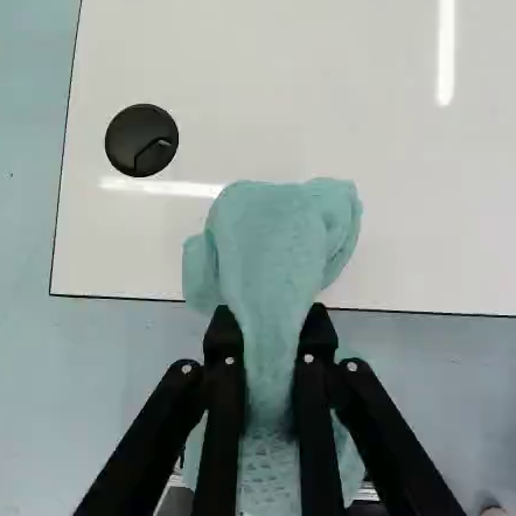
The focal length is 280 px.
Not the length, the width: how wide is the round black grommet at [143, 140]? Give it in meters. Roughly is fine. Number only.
0.09
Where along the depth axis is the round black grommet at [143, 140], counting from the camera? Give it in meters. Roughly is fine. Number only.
0.33
